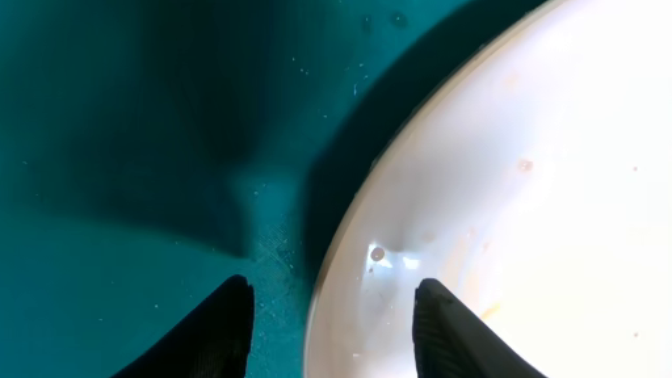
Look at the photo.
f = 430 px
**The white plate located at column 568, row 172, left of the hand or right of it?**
right

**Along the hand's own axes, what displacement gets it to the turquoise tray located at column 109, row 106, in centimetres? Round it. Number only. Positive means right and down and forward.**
(-5, -4, 1)

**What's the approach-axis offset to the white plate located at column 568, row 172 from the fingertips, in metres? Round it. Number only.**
0.02

